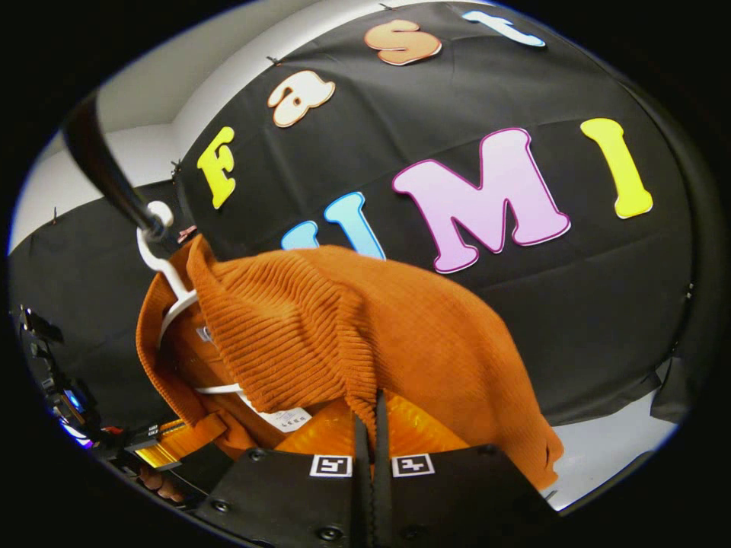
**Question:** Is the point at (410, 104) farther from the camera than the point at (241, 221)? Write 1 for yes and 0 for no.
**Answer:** 0

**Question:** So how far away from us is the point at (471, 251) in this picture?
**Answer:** ~52.0 cm

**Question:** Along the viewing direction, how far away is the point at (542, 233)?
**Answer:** ~43.1 cm

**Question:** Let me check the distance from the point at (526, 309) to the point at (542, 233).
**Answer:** ~21.5 cm

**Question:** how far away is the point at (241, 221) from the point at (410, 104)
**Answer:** ~70.2 cm

